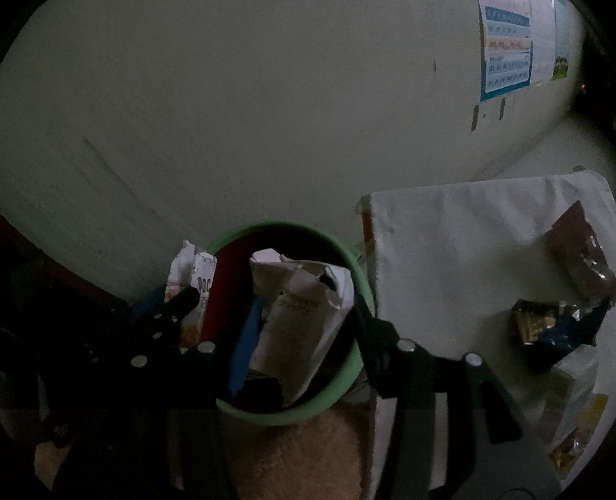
- what depth is the white cloth at pixel (x=454, y=239) at
Answer in inches. No need to be exact.
- 9 inches
- Would you say the point at (x=307, y=403) sits under 3 inches away from the camera?
- No
- closer to camera: the point at (x=230, y=92) or the white paper bag at pixel (x=300, y=323)?
- The white paper bag at pixel (x=300, y=323)
- Compute the depth of the point at (x=426, y=253) in camera coordinates. Answer in inches. No need to be exact.
- 9 inches
